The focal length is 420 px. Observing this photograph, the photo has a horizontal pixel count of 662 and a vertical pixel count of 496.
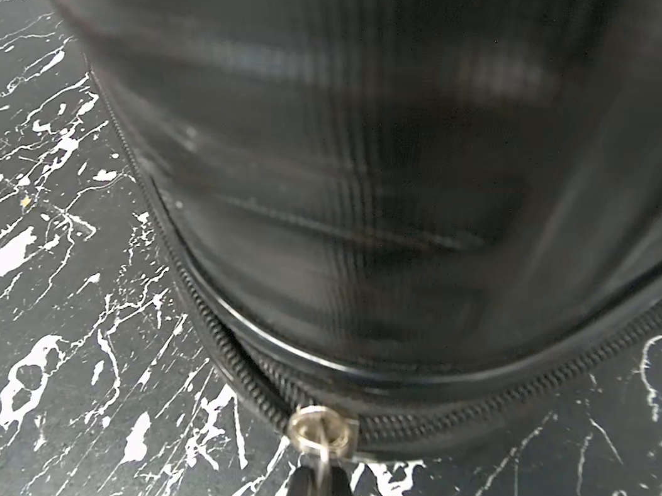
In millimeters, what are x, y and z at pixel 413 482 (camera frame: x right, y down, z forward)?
(34, 90, 175)

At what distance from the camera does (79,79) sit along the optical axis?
0.338m

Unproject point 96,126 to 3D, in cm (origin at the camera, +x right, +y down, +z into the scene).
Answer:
(-17.1, -8.3, 30.6)

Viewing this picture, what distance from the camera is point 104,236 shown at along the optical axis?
253mm

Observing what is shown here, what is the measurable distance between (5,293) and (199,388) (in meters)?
0.133

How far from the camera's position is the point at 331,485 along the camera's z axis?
0.088 metres

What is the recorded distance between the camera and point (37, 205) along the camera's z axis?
10.64 inches

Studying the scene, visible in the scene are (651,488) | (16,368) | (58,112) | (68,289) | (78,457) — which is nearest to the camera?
(651,488)

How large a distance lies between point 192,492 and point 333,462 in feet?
0.408

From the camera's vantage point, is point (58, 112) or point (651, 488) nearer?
point (651, 488)

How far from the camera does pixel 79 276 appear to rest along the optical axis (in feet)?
0.789

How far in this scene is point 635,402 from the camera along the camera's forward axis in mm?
185

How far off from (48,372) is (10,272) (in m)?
0.072

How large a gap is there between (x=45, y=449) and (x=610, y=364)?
0.853ft

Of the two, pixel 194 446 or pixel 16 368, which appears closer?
pixel 194 446

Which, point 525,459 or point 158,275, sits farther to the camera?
point 158,275

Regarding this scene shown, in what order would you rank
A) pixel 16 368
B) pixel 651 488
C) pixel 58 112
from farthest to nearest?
pixel 58 112 → pixel 16 368 → pixel 651 488

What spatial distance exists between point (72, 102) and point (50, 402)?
221 millimetres

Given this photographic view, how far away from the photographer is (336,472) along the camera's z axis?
0.088m

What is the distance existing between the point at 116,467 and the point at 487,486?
15.9 centimetres

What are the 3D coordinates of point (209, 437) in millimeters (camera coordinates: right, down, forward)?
(-55, 79, 190)

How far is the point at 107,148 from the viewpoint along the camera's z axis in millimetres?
293

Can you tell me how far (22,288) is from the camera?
0.784ft
